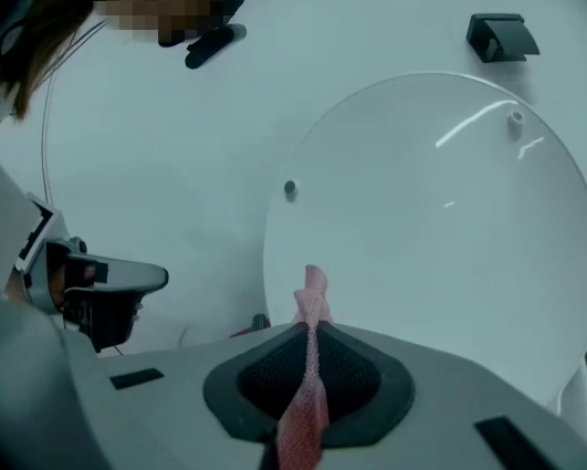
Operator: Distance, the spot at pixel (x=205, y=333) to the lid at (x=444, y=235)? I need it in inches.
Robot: ~29.5 in
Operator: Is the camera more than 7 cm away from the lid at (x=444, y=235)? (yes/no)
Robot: Yes
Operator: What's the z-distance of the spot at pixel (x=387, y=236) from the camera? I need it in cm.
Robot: ~13.9 cm
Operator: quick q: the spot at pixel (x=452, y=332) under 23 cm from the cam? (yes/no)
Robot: Yes
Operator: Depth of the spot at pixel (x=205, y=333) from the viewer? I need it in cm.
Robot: ~55.7 cm
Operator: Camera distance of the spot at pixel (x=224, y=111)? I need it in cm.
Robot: ~66.1 cm
